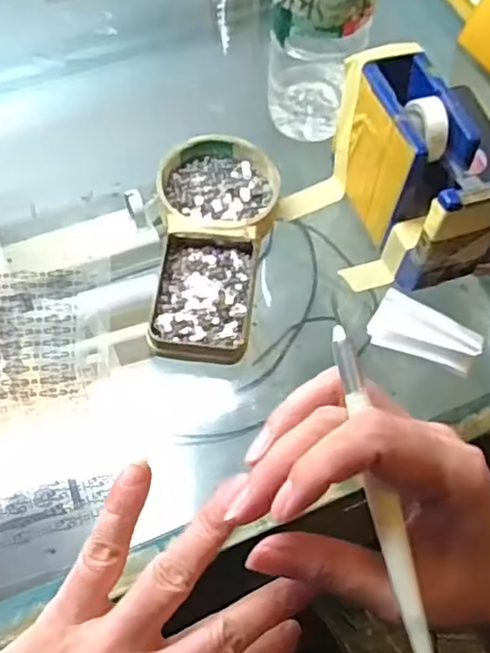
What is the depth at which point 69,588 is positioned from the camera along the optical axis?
8.12 inches

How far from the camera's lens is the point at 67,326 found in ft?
1.313

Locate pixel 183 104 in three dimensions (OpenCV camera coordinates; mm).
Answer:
(-72, -242, 814)

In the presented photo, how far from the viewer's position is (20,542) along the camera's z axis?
1.039 ft

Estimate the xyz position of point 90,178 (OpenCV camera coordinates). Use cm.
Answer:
(-16.8, -14.8, 74.1)

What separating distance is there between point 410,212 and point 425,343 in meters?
0.085

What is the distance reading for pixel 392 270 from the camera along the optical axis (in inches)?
17.46

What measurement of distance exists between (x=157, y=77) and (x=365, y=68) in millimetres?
456

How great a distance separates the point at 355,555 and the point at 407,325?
22.7 centimetres

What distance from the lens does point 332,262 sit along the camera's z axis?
672 millimetres

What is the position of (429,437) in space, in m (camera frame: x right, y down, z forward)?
(0.061, 0.038, 0.204)

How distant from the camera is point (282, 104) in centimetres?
51.7

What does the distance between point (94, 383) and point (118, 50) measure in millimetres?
576

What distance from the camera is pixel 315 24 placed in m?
0.450

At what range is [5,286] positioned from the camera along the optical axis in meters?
0.420

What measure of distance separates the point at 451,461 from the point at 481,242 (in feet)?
0.791

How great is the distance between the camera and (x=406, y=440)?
7.84 inches
